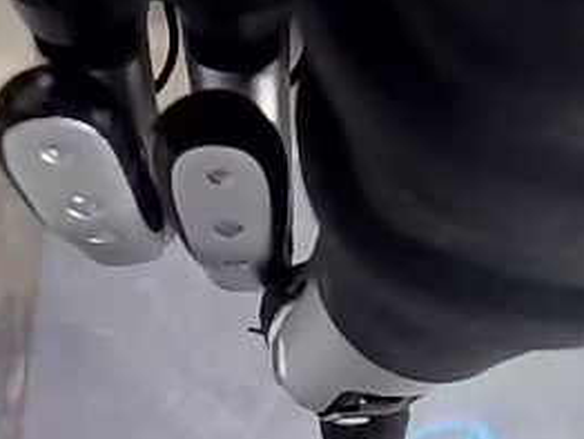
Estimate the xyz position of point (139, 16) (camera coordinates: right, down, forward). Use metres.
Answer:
(-0.021, -0.028, 0.100)

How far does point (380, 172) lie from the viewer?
6.8 cm

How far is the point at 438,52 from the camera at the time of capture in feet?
0.187

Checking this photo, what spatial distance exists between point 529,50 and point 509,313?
0.032 m

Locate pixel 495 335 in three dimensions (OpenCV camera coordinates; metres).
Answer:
(0.024, 0.014, 0.077)

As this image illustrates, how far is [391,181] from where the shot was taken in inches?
2.66

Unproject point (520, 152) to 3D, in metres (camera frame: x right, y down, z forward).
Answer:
(0.020, -0.006, 0.061)

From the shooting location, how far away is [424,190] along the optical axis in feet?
0.219

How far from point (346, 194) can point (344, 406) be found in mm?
52

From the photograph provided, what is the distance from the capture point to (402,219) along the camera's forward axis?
71 millimetres

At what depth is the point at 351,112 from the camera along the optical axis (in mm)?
65

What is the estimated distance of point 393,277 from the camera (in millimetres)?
75

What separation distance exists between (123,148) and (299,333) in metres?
0.040

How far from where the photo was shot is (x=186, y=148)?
10.2cm

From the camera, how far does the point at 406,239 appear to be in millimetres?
72

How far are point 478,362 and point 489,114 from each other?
3.9 centimetres
